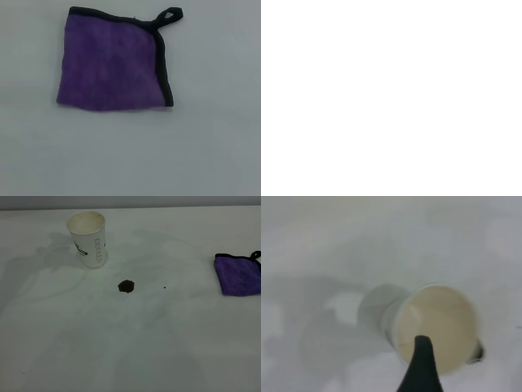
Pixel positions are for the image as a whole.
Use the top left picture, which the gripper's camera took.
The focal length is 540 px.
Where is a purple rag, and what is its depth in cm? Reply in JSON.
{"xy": [114, 59], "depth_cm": 56.2}
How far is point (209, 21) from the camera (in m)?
0.605
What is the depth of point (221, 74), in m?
0.568
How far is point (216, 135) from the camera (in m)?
0.531
